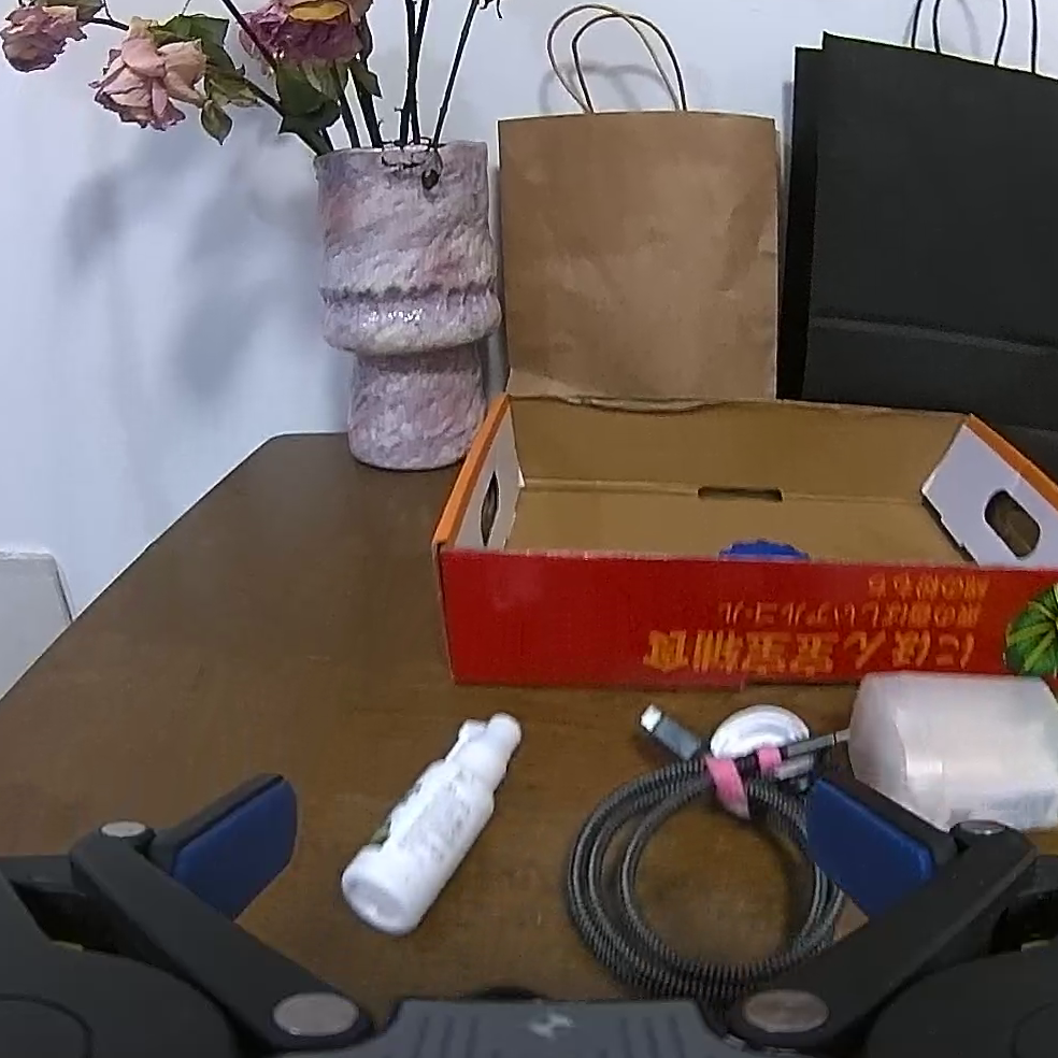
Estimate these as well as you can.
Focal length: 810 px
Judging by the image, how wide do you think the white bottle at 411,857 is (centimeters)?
About 2.8 cm, judging by the image.
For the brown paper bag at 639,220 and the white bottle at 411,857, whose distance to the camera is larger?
The brown paper bag is deeper.
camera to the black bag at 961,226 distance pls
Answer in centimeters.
Close to 45.9 cm.
